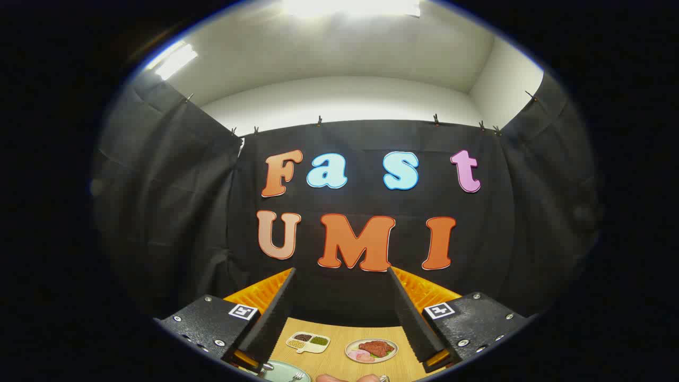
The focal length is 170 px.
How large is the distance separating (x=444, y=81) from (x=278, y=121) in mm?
1874

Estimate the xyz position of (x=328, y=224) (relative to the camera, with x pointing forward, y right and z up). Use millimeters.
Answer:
(852, -80, -154)

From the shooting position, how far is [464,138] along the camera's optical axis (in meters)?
0.793

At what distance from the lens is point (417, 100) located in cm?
129.9

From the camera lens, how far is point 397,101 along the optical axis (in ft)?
4.317

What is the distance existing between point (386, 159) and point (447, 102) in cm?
127.1

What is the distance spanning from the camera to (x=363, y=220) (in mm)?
820

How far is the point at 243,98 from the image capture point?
157.4 centimetres

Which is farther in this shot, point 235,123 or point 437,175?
point 235,123

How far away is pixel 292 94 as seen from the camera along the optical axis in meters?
1.457

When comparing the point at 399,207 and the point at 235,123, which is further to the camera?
the point at 235,123

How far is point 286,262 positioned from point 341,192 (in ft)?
1.780

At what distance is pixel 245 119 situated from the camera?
147.3 cm

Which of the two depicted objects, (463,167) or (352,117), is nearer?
(463,167)

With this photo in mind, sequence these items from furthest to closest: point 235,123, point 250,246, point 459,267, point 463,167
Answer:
1. point 235,123
2. point 250,246
3. point 463,167
4. point 459,267

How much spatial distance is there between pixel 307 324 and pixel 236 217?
33.48 inches

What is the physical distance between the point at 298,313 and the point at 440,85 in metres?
2.686

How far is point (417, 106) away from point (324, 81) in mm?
1009

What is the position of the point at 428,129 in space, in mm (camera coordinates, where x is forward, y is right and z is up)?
(857, 494, 459)

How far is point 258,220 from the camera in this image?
0.952m

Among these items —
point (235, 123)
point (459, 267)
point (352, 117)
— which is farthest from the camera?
point (235, 123)

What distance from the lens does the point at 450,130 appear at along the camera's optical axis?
0.824 meters

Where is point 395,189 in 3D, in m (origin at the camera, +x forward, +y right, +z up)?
(0.815, 0.250, 0.048)
